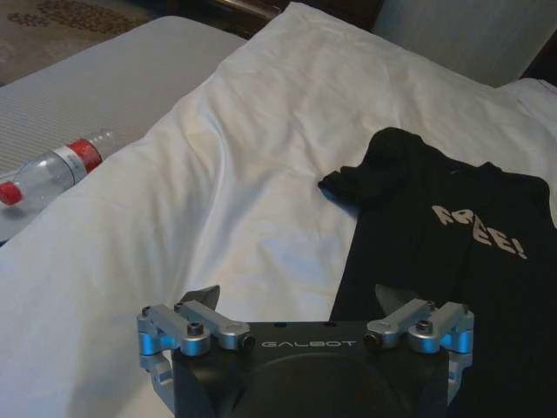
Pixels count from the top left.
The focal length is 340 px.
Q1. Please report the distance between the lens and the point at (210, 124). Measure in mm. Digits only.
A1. 525

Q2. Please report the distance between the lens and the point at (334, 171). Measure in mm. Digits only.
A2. 499

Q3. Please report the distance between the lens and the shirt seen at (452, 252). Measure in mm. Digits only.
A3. 445

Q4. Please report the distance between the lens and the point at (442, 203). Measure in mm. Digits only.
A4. 533

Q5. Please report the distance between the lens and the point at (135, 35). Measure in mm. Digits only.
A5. 1200

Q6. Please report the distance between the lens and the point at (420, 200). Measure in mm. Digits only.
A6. 514

